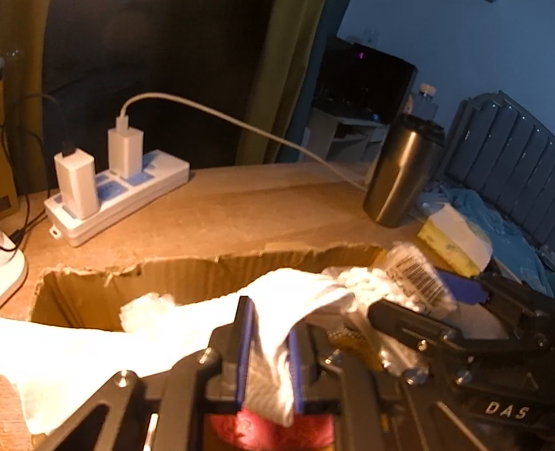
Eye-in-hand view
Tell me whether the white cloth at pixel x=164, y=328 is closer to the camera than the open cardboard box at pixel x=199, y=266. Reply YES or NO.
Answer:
YES
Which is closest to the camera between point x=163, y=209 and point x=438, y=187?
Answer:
Point x=163, y=209 is the nearer one.
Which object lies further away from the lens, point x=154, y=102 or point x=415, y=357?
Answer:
That would be point x=154, y=102.
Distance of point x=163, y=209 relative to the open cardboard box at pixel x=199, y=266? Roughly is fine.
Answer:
Straight line: 169 mm.
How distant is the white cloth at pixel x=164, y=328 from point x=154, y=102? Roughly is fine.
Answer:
Looks like 660 mm.
